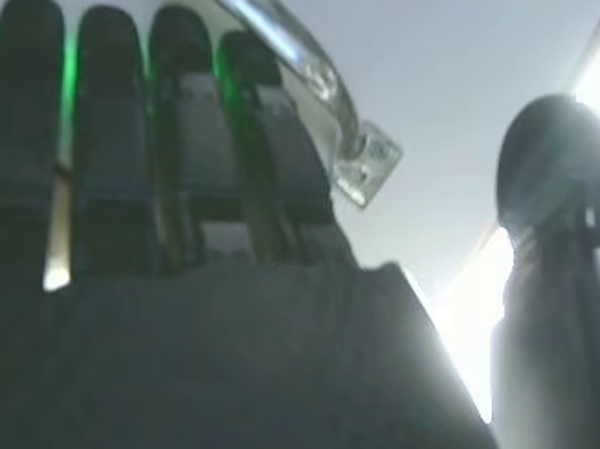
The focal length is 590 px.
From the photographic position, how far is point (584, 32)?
29.3cm

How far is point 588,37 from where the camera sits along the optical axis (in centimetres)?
29.4

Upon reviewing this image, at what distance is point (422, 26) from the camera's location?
25.9 cm

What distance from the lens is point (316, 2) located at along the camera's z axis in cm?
24.0

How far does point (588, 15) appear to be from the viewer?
0.295 meters

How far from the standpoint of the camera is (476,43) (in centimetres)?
26.9

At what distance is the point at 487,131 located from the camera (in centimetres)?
26.8
